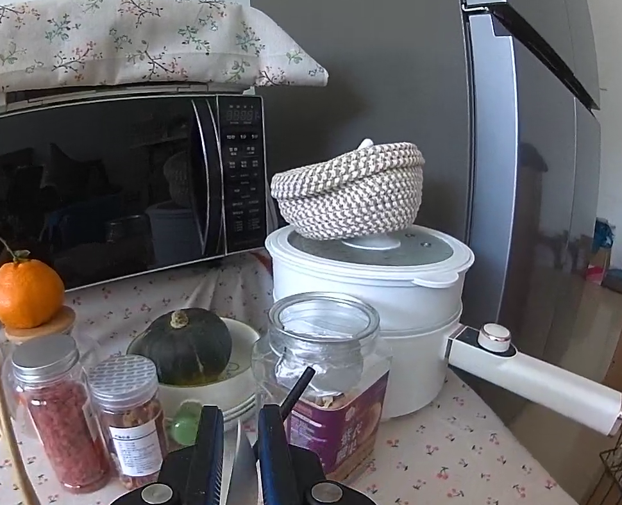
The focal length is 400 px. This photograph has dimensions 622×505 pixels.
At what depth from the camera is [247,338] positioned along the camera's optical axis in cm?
43.1

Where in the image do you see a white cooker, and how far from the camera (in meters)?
[374,295], 0.347 meters

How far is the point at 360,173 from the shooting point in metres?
0.375

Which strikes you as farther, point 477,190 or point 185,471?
point 477,190

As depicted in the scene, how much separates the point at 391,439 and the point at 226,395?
0.182m

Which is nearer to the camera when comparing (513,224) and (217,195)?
(513,224)

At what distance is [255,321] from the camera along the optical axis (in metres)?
0.679

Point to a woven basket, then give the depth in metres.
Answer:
(349, 193), 0.387 metres

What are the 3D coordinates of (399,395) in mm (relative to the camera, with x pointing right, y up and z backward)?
(96, -144, -386)

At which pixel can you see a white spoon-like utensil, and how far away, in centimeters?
[236,500], 10.6 centimeters

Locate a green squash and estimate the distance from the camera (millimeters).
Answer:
[185,343], 368 millimeters

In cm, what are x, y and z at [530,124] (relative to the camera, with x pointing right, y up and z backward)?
(32.2, 19.5, -48.9)

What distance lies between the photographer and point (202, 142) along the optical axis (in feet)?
1.685

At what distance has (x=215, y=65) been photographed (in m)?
0.480

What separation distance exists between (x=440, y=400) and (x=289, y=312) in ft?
0.846

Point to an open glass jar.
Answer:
(323, 379)

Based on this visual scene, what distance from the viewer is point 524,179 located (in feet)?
1.627

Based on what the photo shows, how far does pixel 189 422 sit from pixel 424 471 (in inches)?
9.14

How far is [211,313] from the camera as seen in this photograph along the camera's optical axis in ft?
1.363

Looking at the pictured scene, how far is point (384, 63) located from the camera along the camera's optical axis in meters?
0.598

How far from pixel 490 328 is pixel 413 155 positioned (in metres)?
0.192

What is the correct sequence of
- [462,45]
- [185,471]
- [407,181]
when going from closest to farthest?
[185,471] → [407,181] → [462,45]
